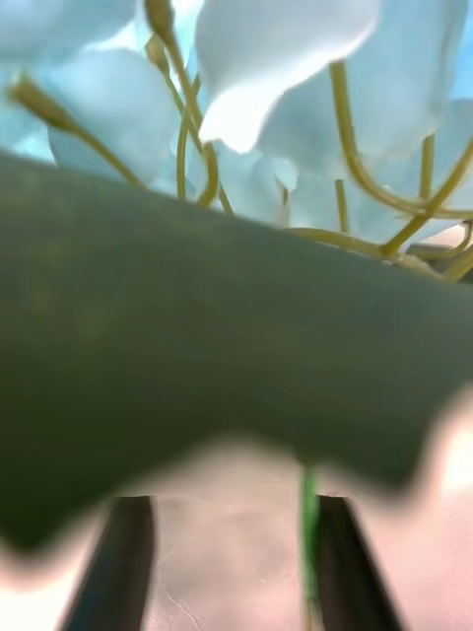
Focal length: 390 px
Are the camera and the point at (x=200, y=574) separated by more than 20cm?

No

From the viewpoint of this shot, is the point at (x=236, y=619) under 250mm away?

Yes

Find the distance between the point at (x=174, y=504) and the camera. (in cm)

11.3cm

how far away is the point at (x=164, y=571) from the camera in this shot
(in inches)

4.3in

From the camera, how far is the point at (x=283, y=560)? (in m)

0.114m

